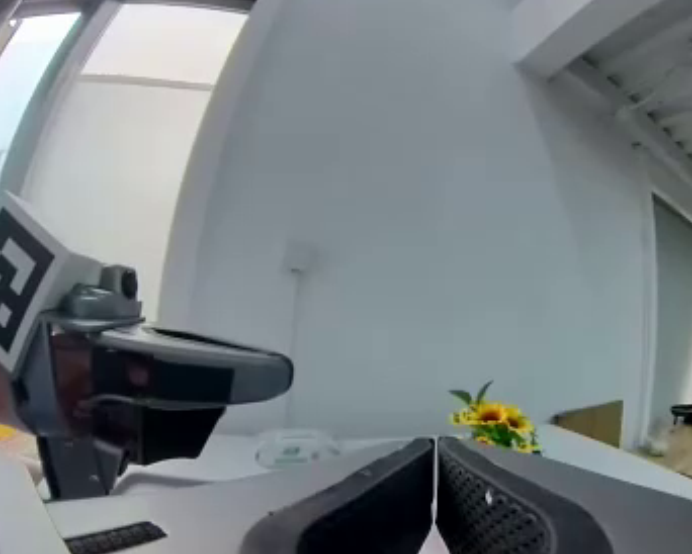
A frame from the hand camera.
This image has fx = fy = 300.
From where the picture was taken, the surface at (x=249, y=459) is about 615 millimeters away.
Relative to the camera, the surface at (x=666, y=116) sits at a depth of 1213 millimeters.
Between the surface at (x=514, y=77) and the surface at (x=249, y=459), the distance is 1768 millimeters.
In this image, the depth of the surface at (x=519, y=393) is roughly 1004 millimeters.
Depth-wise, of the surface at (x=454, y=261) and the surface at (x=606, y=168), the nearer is the surface at (x=454, y=261).
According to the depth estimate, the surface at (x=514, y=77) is 1176 millimeters from the camera.
